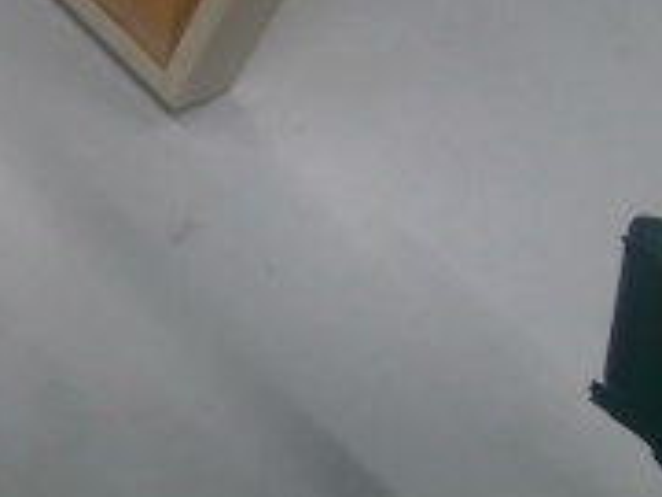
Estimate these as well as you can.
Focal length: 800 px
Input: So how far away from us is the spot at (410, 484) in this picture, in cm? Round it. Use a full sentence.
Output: Measured from the camera, the spot at (410, 484) is 13 cm away.
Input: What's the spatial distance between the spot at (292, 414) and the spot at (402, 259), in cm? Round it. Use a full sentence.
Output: The direct distance between the spot at (292, 414) and the spot at (402, 259) works out to 4 cm.
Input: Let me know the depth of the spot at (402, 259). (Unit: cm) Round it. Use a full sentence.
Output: The spot at (402, 259) has a depth from the camera of 15 cm.
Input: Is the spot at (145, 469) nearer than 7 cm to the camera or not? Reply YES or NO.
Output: NO.
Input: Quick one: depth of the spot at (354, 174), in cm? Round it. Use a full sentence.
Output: The estimated depth of the spot at (354, 174) from the camera is 16 cm.
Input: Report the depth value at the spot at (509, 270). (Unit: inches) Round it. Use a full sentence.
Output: Relative to the camera, the spot at (509, 270) sits at a depth of 6 in.
